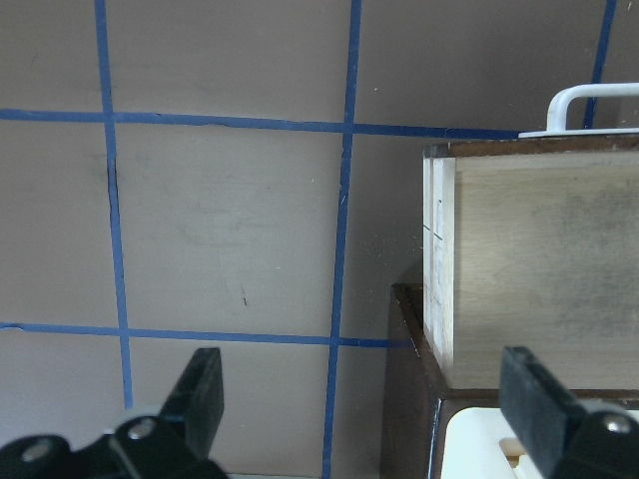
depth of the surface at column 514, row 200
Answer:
roughly 14 inches
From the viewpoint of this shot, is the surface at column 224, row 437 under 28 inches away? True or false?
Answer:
true
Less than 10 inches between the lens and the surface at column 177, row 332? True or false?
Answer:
false
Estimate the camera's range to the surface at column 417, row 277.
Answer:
roughly 20 inches
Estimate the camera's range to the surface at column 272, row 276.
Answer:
roughly 20 inches
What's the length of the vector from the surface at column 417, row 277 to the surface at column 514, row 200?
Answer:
roughly 7 inches
